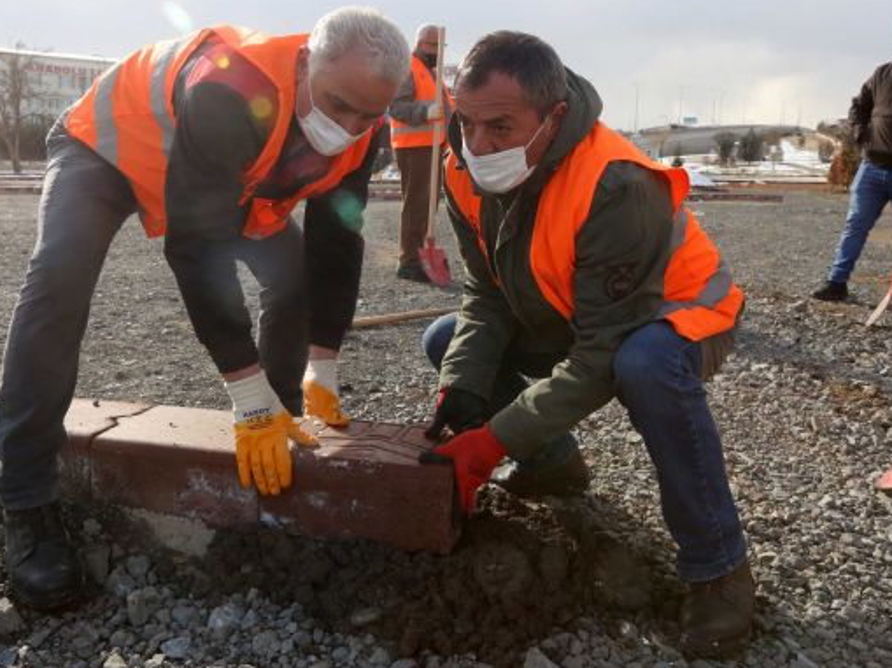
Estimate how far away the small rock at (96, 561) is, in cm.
227.9
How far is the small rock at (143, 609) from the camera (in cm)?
209.0
